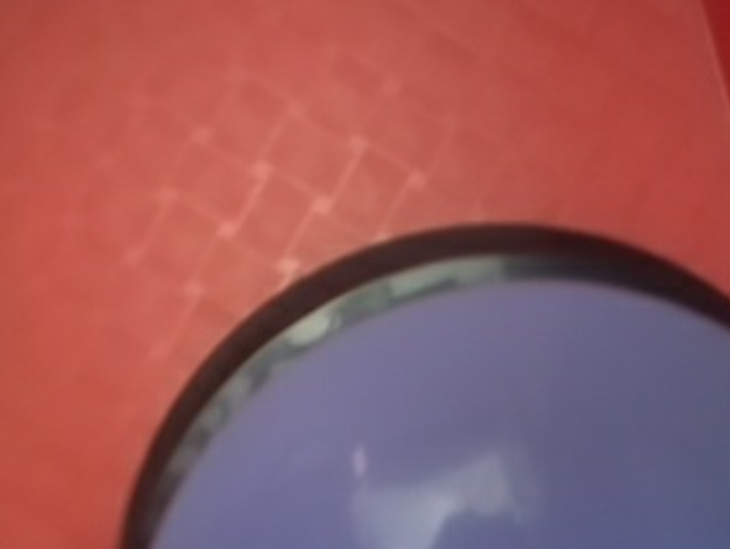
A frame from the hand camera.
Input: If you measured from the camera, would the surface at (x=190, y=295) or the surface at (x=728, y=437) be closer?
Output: the surface at (x=728, y=437)
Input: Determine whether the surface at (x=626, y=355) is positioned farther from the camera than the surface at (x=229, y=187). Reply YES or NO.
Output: NO
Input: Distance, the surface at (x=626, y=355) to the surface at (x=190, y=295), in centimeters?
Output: 6 centimetres
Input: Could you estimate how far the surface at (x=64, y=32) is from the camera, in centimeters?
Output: 12 centimetres
